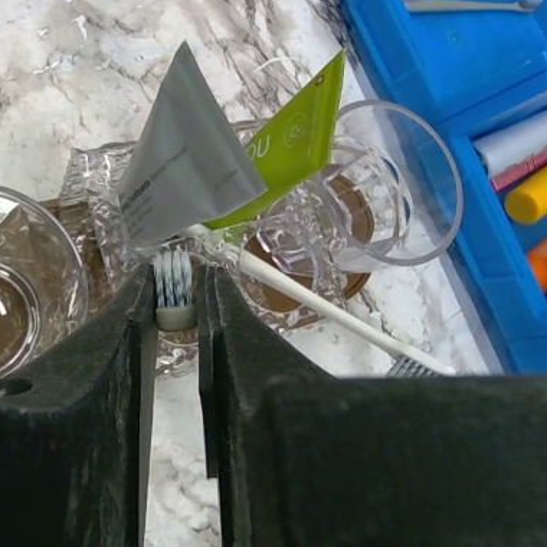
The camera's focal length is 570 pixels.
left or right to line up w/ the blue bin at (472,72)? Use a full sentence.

The side of the gripper that the blue bin at (472,72) is on is the right.

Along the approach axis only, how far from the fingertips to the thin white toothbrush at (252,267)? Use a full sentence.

Looking down the gripper's axis, the fingertips are behind the thin white toothbrush at (252,267) by 5.7 centimeters.

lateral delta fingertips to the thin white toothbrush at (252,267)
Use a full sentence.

To be in line with the thin white toothbrush at (252,267), the fingertips should slide 2.8 centimeters to the right.

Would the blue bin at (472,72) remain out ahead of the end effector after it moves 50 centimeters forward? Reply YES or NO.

NO

